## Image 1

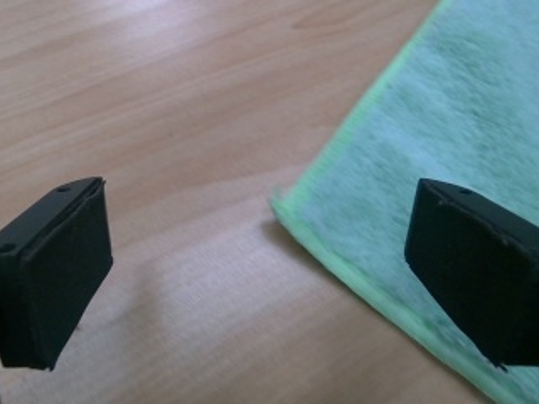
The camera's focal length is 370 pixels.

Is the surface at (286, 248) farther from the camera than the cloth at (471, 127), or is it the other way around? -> The cloth at (471, 127)
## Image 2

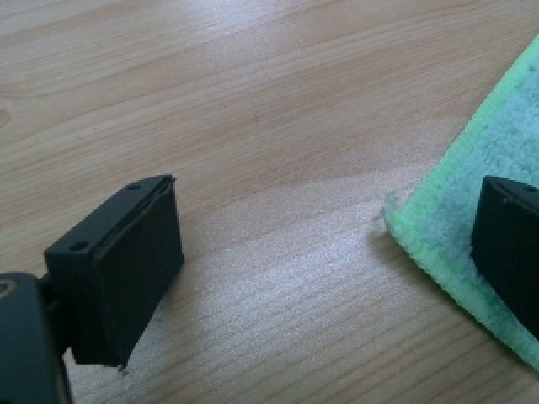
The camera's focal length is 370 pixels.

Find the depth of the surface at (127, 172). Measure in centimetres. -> 11.6 cm
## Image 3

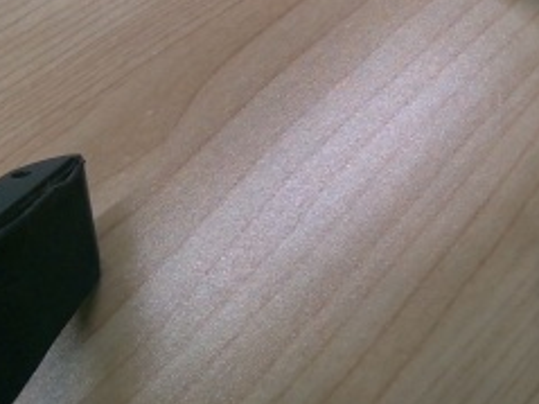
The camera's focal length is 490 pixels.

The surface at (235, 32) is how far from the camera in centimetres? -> 11.7 cm
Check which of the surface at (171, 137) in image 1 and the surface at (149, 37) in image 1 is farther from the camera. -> The surface at (149, 37) in image 1
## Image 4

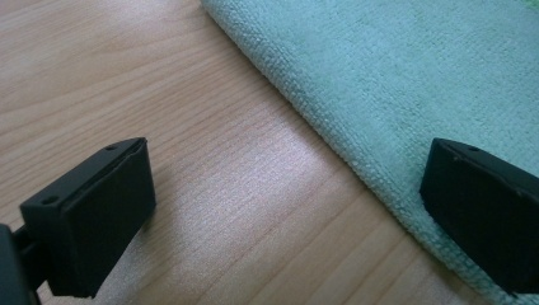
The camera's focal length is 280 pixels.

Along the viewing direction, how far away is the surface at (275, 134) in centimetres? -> 10.7 cm
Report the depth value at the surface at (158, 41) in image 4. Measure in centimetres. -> 12.4 cm
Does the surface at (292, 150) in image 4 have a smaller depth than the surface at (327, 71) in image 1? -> Yes
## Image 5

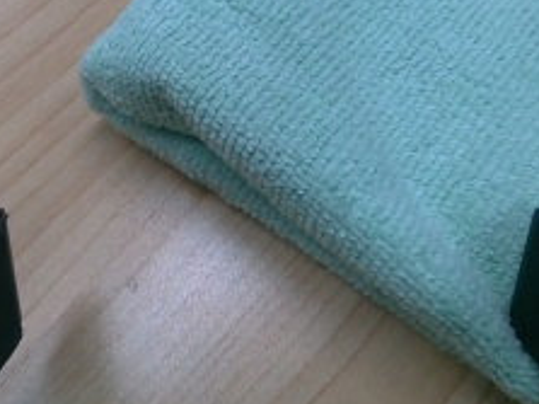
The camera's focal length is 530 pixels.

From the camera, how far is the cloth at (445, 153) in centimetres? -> 9.5 cm
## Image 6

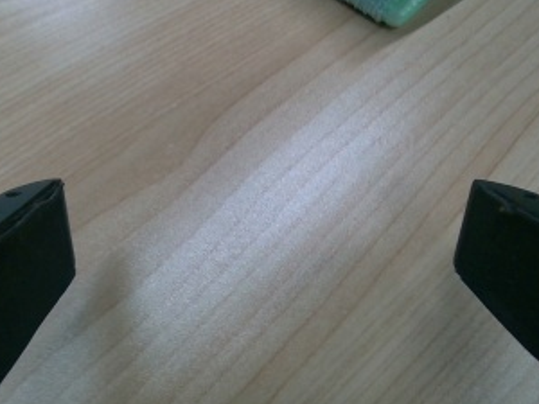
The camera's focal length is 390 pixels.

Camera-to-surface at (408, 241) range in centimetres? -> 11.7 cm
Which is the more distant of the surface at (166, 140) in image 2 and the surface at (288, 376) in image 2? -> The surface at (166, 140) in image 2
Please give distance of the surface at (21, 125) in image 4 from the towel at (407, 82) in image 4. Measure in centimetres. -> 14.9 cm
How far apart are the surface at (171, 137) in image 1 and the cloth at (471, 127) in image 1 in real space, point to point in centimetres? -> 12.9 cm
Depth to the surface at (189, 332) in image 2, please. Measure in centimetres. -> 9.5 cm
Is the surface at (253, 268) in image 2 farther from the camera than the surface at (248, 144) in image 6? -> No
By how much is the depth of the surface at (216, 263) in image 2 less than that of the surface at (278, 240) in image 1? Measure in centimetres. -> 3.3 cm
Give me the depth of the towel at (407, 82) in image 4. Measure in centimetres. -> 10.4 cm
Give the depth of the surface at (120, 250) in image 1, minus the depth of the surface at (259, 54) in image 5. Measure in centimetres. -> 3.1 cm
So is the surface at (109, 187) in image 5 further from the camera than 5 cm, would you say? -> Yes
